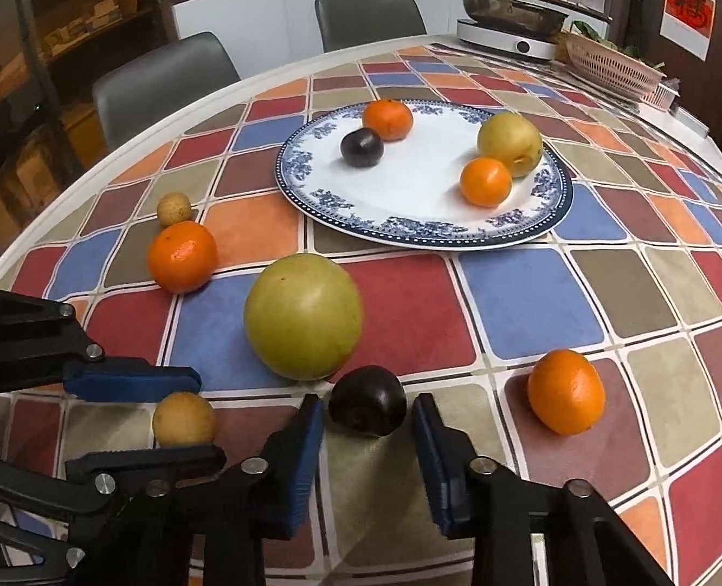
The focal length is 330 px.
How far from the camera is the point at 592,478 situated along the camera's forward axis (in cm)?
9.8

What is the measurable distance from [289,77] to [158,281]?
16.49 inches

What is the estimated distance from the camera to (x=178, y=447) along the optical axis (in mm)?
94

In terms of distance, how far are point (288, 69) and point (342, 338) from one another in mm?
535

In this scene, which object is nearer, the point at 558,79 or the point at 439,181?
the point at 439,181

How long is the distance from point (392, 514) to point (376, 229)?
13.3 centimetres

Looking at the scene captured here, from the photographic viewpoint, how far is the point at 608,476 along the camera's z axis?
97 mm

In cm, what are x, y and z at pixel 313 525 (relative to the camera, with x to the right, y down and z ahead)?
(-1.8, 8.4, 9.9)

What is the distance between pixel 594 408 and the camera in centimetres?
9.6

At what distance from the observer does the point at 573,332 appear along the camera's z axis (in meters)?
0.141

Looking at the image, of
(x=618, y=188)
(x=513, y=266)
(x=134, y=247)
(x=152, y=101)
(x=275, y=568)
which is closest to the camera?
(x=275, y=568)

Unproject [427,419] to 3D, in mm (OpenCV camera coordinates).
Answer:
(21, 40, 98)

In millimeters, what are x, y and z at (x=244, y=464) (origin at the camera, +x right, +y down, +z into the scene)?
(-30, 44, 74)

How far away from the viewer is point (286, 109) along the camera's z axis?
33.0 cm

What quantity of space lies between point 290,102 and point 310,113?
0.191ft

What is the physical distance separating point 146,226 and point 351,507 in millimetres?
235

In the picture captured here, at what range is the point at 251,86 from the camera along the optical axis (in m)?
0.409

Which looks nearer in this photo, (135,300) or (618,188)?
(135,300)

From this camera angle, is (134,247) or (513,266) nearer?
(513,266)

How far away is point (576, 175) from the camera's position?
0.230 metres

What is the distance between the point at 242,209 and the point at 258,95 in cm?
26.7

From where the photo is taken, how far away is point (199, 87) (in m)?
0.655

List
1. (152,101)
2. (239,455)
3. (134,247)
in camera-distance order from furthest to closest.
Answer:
1. (152,101)
2. (134,247)
3. (239,455)
